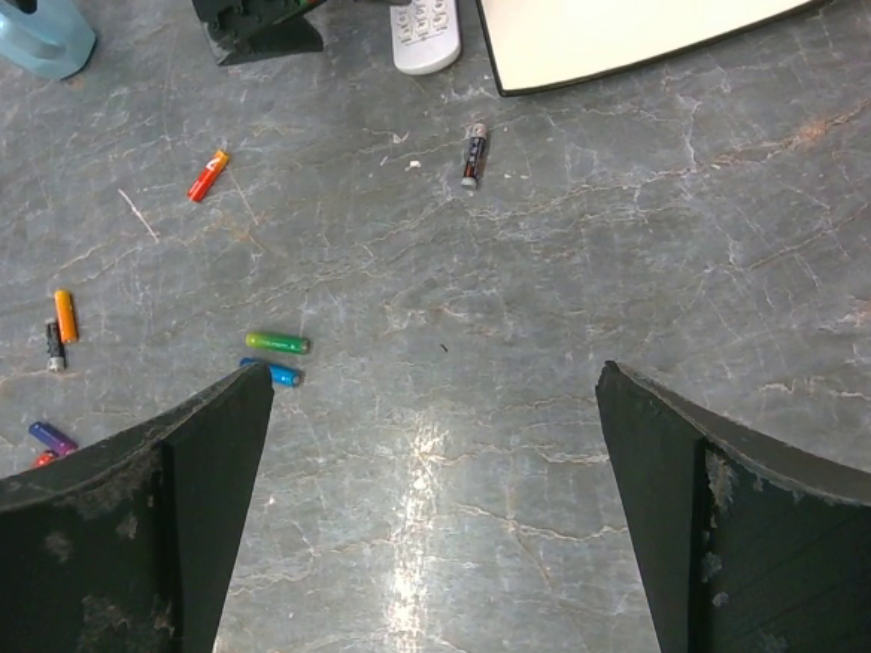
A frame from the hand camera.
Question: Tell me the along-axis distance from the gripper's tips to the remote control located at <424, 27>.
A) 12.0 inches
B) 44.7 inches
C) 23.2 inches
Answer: A)

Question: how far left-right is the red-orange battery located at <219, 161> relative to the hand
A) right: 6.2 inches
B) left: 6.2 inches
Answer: B)

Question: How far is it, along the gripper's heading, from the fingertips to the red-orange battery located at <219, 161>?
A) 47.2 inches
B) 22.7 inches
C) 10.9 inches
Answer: C)

